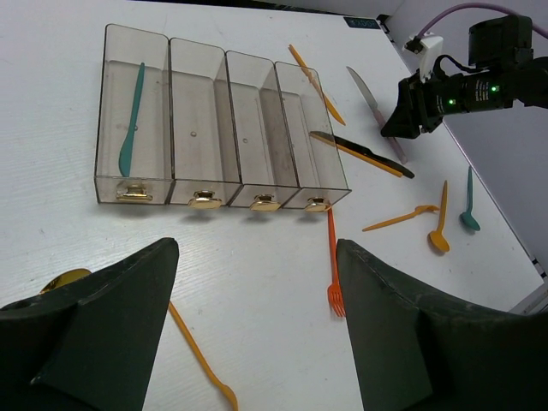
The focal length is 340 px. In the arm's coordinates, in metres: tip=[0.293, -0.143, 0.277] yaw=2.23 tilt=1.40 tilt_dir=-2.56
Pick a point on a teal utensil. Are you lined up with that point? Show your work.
Teal utensil: at (126, 151)
Where the gripper would land if lowered straight down: (167, 332)
Error right in the picture ~ -0.084 m
Error up in the picture ~ 0.210 m
Picture right, in the arm's axes = (cos(yaw), sin(yaw)) = (cos(2.23), sin(2.23)) = (-0.612, 0.790)
Picture up, in the arm's axes = (-sin(yaw), cos(yaw)) = (-0.790, -0.612)
Move = error right * picture right + error up * picture up = -0.084 * (-0.612, 0.790) + 0.210 * (-0.790, -0.612) = (-0.114, -0.195) m
Goal = tip + move = (0.293, -0.143) + (-0.114, -0.195) = (0.179, -0.338) m
Distance to move = sqrt((-0.114)**2 + (-0.195)**2) = 0.226 m
Lined up (within 0.02 m)? 0.226 >= 0.02, so no
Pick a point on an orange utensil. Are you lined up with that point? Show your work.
Orange utensil: at (331, 295)
Where the gripper would land if lowered straight down: (167, 332)
Error right in the picture ~ 0.208 m
Error up in the picture ~ 0.060 m
Picture right, in the arm's axes = (cos(yaw), sin(yaw)) = (cos(2.23), sin(2.23)) = (-0.612, 0.790)
Picture up, in the arm's axes = (-sin(yaw), cos(yaw)) = (-0.790, -0.612)
Move = error right * picture right + error up * picture up = 0.208 * (-0.612, 0.790) + 0.060 * (-0.790, -0.612) = (-0.175, 0.128) m
Goal = tip + move = (0.293, -0.143) + (-0.175, 0.128) = (0.118, -0.015) m
Distance to move = sqrt((-0.175)**2 + 0.128**2) = 0.217 m
Lined up (within 0.02 m)? 0.217 >= 0.02, so no
